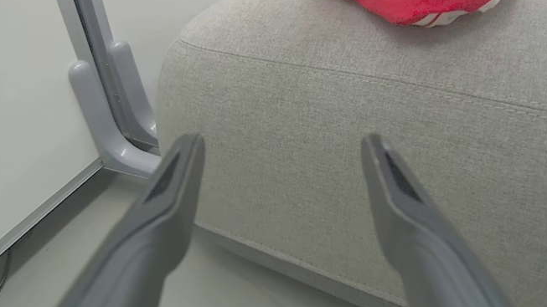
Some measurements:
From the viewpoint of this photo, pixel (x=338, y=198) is 13.9 inches away.
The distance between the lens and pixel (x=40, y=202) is 23.9 inches.
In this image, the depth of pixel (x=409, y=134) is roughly 11.7 inches.
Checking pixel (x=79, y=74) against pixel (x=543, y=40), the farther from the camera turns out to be pixel (x=79, y=74).
